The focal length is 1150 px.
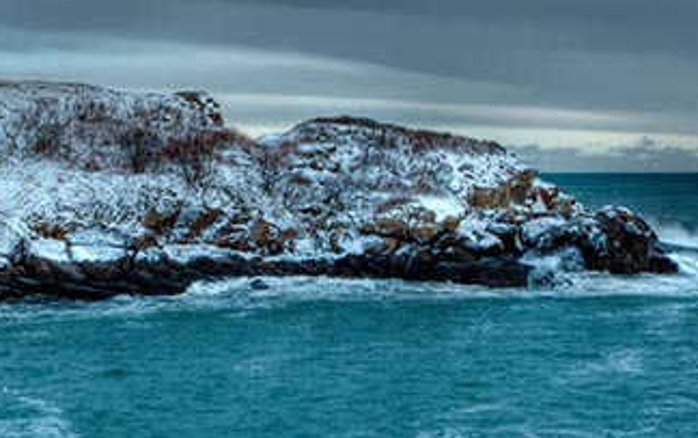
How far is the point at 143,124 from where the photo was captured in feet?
243

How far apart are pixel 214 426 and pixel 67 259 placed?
90.2 ft

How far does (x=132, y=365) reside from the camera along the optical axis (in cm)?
3553

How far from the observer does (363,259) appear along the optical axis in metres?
58.9

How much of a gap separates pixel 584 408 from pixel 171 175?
3957 cm

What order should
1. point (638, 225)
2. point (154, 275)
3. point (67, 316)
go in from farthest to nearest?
point (638, 225) > point (154, 275) > point (67, 316)

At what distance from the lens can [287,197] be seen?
65.0m

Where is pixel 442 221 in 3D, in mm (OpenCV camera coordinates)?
(4837, 119, 60338)

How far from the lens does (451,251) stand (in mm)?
58843

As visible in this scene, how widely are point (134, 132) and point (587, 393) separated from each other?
4633 cm

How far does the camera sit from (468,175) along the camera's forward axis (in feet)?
218

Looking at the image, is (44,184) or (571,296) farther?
(44,184)

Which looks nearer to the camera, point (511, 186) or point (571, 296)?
point (571, 296)

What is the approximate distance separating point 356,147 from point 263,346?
107ft

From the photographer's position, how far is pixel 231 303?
49.5 m

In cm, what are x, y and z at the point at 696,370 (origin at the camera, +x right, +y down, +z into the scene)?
(1072, 467, 3630)

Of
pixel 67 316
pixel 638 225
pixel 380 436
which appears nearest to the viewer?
pixel 380 436

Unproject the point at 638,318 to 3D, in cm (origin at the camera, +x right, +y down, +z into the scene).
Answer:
(1147, 394, 4653)

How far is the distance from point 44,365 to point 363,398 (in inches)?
414

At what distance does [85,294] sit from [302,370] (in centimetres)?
1831

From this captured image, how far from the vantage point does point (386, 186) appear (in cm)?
6601

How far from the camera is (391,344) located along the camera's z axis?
40.8m

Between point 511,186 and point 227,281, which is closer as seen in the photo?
point 227,281
